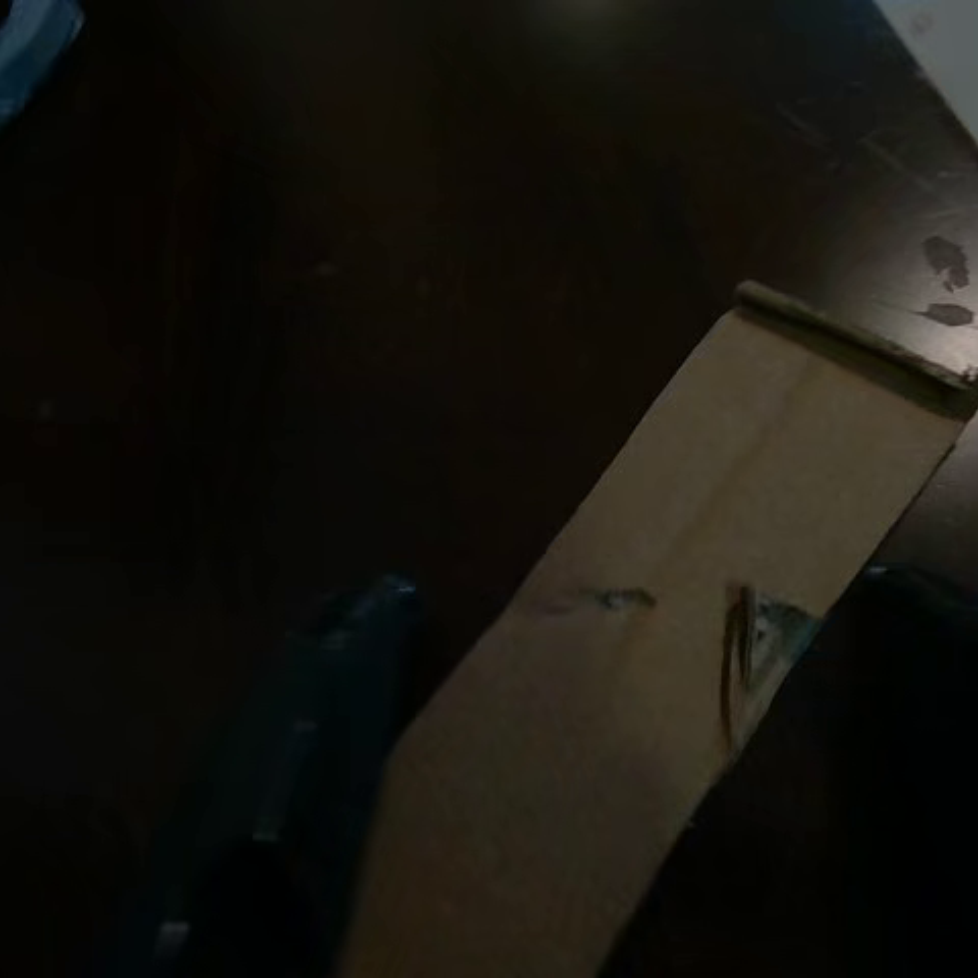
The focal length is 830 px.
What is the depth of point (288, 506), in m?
0.121
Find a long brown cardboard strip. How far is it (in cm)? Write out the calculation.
Location: (549, 779)
Opposite edges: (519, 594), (740, 743)
Size in the image = √((740 - 519)² + (743 - 594)²) = 267 px
Real size ≈ 3.3 cm
Depth = focal length · real size / size in the image = 830 · 3.3 / 267 = 10.3 cm
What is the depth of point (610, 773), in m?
0.095
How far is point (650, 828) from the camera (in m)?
0.092
